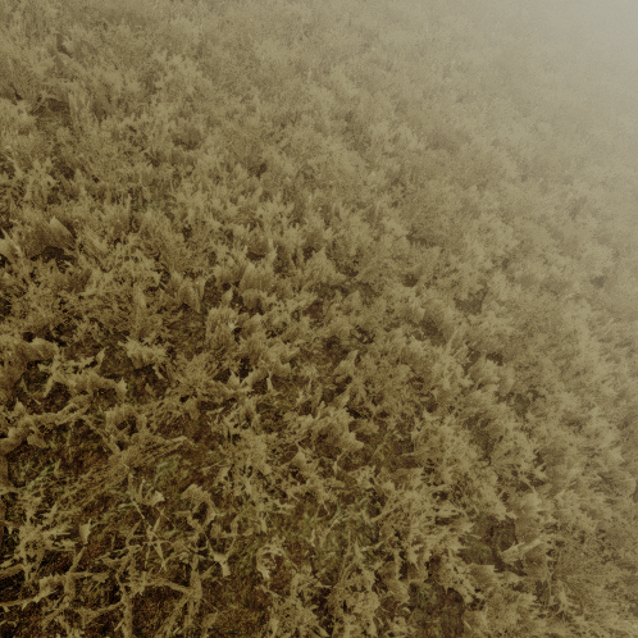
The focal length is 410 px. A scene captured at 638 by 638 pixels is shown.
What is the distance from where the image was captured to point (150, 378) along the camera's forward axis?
3466 mm

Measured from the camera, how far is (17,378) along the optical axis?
3193mm

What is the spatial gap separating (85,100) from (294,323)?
11.2ft

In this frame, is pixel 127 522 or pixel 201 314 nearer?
pixel 127 522

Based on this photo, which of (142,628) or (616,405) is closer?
(142,628)

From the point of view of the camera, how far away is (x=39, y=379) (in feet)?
10.6

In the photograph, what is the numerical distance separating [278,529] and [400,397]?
148 cm

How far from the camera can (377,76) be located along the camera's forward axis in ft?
20.8

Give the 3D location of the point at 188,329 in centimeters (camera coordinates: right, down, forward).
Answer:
(-114, 9, 378)

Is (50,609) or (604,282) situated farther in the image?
(604,282)

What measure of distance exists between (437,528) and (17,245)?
407cm

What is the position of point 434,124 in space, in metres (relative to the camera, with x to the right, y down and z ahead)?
(1.93, -3.21, 6.53)

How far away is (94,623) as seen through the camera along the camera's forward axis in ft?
8.60

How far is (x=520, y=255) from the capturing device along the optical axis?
537 centimetres

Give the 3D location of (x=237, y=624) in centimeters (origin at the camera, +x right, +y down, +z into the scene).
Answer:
(-51, 198, 278)

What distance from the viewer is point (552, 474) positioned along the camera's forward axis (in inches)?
151

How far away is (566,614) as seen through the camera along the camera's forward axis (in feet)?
10.9

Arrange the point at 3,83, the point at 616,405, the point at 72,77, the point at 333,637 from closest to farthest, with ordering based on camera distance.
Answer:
the point at 333,637 → the point at 3,83 → the point at 616,405 → the point at 72,77

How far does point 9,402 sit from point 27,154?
92.4 inches

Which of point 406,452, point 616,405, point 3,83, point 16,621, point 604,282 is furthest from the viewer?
point 604,282

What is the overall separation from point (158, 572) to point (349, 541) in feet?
4.15

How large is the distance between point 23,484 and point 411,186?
4547mm

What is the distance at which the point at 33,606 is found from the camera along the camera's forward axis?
8.52ft
